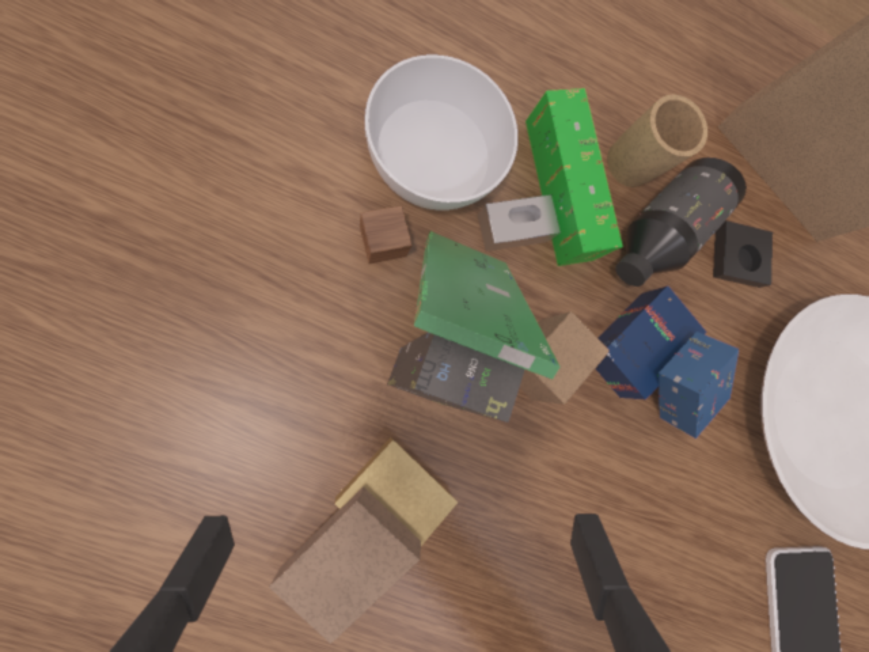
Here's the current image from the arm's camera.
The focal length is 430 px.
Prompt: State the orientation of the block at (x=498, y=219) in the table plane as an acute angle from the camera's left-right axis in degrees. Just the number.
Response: 13

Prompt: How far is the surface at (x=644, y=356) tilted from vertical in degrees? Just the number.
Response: 90

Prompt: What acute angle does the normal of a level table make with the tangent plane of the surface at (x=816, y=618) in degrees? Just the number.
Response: 90

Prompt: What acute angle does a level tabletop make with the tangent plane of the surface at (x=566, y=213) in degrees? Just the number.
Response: 89

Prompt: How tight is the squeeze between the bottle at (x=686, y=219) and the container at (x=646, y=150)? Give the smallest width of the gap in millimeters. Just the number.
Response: 10

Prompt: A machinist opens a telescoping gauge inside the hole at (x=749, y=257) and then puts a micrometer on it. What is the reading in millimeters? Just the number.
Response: 30

